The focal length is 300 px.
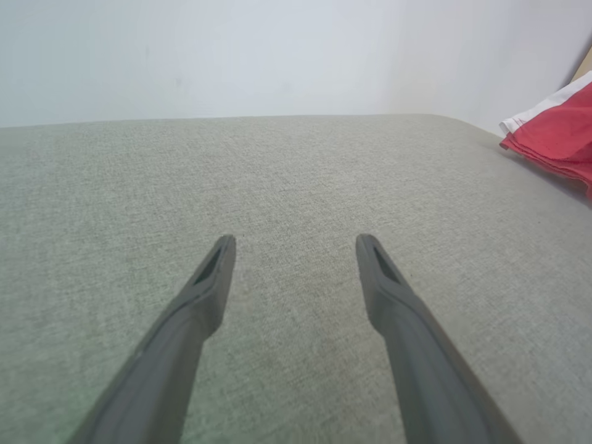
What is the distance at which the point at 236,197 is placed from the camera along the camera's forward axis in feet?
0.601

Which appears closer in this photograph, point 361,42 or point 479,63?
point 361,42

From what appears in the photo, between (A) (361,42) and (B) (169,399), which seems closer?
(B) (169,399)

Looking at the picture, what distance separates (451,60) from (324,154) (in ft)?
2.085

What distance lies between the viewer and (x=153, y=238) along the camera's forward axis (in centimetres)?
14.1

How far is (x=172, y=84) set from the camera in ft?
1.461

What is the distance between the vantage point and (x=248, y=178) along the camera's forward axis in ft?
0.671

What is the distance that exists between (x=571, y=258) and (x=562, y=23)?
101.9 cm

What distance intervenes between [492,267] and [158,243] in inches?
7.51

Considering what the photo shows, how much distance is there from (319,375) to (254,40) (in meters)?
0.504

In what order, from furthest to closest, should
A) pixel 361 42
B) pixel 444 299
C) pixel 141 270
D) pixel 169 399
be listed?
pixel 361 42 > pixel 444 299 > pixel 141 270 > pixel 169 399

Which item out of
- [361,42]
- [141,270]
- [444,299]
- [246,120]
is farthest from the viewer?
[361,42]

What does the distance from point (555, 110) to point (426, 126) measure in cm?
15.0

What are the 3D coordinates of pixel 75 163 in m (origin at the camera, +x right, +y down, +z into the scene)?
(-0.140, -0.038, 0.186)

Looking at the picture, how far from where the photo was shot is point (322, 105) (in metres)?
0.595

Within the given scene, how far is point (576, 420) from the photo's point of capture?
4.56 inches

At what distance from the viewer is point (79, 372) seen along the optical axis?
0.090 meters

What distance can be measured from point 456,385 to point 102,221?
15.9 centimetres

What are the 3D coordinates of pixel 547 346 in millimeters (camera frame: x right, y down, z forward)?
(127, 62, 142)

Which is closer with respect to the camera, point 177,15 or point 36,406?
point 36,406

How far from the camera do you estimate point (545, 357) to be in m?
0.137

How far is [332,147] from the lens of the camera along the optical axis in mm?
284

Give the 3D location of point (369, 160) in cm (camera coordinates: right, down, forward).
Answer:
(6.7, -5.6, 27.2)
